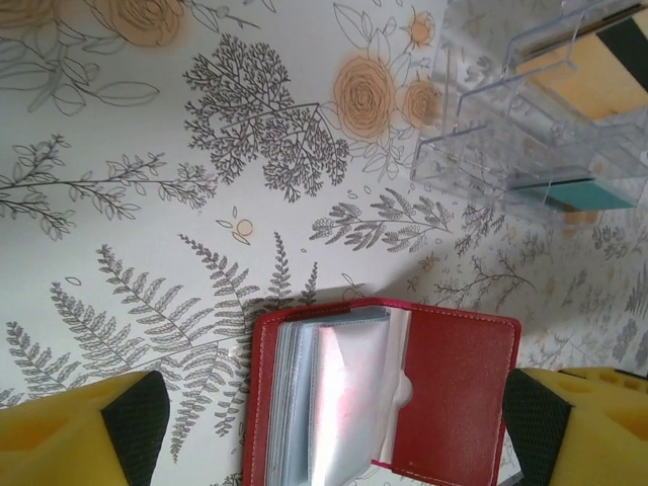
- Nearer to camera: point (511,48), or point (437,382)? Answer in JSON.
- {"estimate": "point (511,48)"}
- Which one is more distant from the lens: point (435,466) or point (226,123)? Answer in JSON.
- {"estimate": "point (435,466)"}
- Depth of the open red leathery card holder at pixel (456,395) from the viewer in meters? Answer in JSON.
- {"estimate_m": 0.219}
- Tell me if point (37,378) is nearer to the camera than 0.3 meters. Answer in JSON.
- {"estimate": true}
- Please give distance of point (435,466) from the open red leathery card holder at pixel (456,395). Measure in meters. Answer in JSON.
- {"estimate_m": 0.044}
